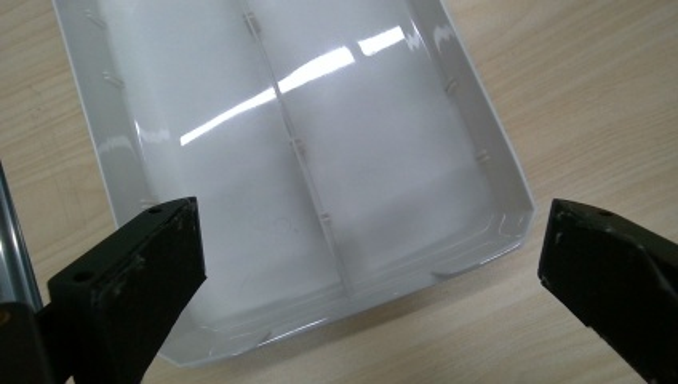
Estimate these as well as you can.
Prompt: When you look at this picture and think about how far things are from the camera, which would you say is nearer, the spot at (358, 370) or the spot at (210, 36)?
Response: the spot at (358, 370)

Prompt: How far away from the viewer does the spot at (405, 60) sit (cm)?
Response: about 17.9 cm

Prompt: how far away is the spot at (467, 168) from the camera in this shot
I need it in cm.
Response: about 17.0 cm

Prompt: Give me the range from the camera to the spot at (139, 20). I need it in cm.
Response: about 19.4 cm

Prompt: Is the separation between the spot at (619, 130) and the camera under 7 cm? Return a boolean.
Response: false

